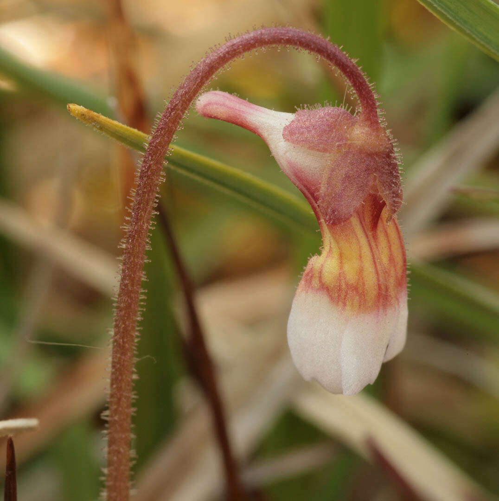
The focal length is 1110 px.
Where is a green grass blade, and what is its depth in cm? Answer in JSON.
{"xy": [212, 174], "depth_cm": 4.5}
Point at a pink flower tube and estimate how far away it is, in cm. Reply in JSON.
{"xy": [351, 236], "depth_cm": 4.0}
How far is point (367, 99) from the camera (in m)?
0.039
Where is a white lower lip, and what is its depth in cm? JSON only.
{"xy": [342, 341], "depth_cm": 3.9}
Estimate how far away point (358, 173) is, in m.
0.039
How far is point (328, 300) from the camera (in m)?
0.039
